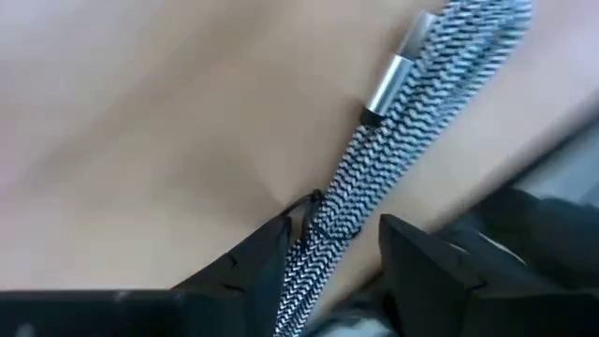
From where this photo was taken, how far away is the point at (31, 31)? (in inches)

2.3 in.

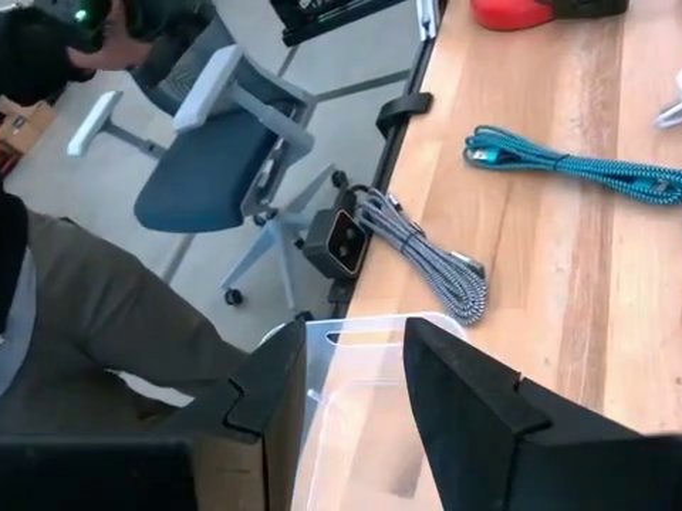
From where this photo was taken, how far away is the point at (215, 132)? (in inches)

56.2 in.

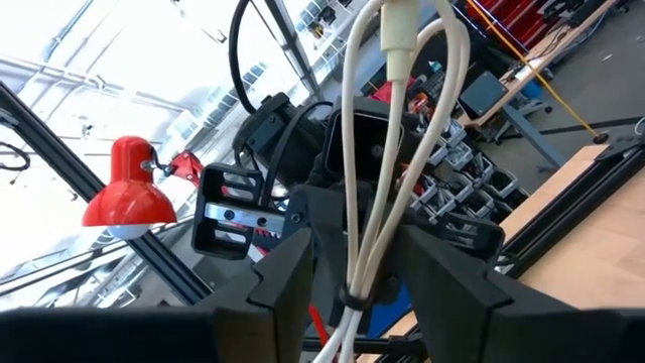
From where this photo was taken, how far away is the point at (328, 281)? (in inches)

5.2 in.

